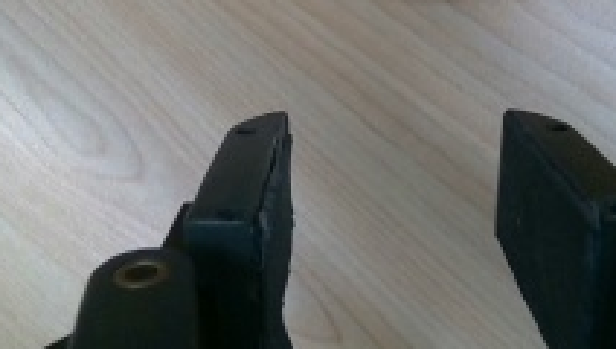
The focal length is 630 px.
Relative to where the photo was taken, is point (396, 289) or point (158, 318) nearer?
point (158, 318)

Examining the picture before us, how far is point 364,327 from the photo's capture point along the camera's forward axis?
191 millimetres

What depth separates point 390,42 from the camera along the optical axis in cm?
18.8

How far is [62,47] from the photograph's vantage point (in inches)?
7.62

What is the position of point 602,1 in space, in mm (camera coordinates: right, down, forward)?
(91, -53, 185)

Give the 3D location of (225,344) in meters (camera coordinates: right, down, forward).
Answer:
(-0.010, 0.020, 0.080)

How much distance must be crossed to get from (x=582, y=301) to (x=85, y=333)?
5.5 cm

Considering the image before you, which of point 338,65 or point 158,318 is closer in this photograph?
point 158,318

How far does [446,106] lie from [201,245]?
12.7cm

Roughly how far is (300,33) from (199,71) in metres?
0.033

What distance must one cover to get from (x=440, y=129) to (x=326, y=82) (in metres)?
0.037

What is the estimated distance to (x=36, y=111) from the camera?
0.638ft

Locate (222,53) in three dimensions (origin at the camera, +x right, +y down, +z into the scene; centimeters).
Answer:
(-2.6, -3.7, 19.1)

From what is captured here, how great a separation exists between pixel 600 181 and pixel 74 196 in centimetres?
15.8

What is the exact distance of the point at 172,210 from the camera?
0.193 metres

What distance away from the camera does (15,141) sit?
19.5 cm

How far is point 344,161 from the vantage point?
0.623 ft

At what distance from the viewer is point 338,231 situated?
190 mm

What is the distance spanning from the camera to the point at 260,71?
0.191 m

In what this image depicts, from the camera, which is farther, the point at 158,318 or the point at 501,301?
the point at 501,301

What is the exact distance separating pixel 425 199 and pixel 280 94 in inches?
2.11
